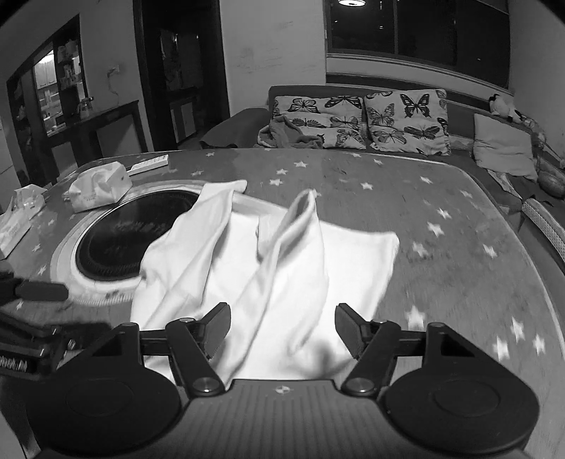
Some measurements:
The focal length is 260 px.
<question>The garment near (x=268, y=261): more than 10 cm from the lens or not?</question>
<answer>Yes.</answer>
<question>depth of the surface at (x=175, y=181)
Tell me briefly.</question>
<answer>I'd estimate 47.8 cm.</answer>
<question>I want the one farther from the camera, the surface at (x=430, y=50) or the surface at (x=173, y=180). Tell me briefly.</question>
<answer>The surface at (x=430, y=50), it's more distant.</answer>
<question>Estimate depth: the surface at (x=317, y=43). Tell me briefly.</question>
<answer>Approximately 147.7 cm.</answer>
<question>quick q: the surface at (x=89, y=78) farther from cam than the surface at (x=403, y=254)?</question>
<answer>Yes.</answer>
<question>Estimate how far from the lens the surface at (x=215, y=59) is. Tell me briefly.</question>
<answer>It's 164.2 cm away.</answer>
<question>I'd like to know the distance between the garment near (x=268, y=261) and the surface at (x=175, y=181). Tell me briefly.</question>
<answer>I'd say 36.3 cm.</answer>
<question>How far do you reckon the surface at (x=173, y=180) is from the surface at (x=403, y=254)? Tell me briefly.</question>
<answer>They're about 43.7 cm apart.</answer>
